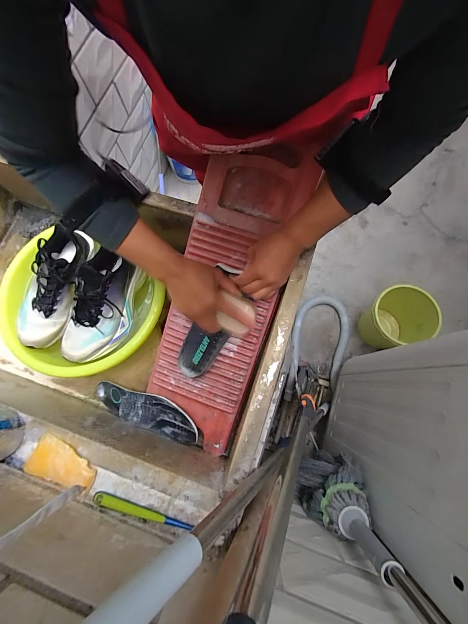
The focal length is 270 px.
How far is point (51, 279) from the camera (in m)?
0.518
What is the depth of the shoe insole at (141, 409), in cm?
56.8
